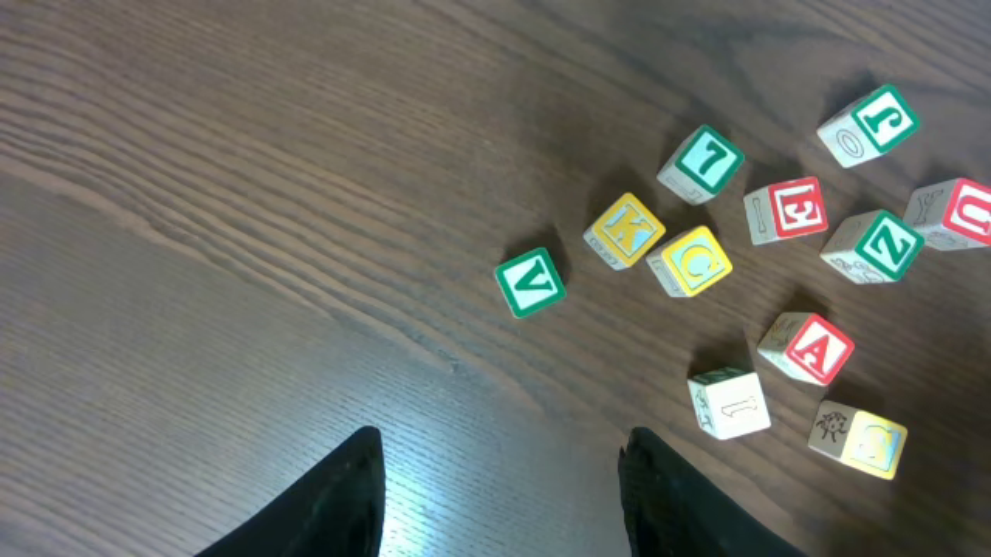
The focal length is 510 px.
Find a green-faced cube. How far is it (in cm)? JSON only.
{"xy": [528, 277], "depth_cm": 26.9}
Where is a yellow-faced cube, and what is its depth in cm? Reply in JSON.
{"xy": [624, 232], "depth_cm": 27.1}
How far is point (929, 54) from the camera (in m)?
0.31
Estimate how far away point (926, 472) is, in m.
0.29
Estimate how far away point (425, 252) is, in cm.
30.1
